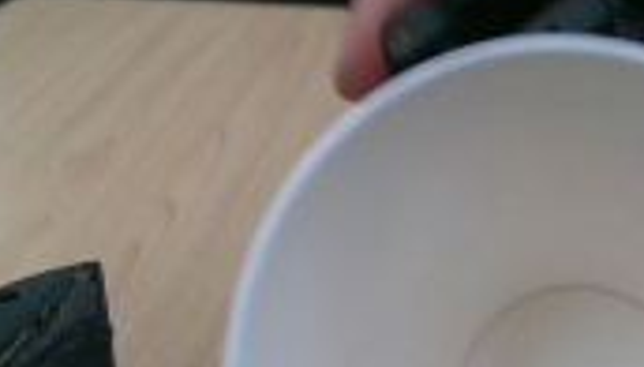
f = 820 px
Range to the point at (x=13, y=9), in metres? Its depth is about 0.642 metres.
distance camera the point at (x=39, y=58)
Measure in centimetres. The depth is 57.1 centimetres.
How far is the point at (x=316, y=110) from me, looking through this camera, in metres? The depth is 0.473 metres.
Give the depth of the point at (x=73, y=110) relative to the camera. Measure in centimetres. Around 51.2 centimetres.
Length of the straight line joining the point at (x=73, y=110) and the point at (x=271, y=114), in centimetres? About 12.4 centimetres.
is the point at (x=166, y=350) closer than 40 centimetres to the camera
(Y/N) Y
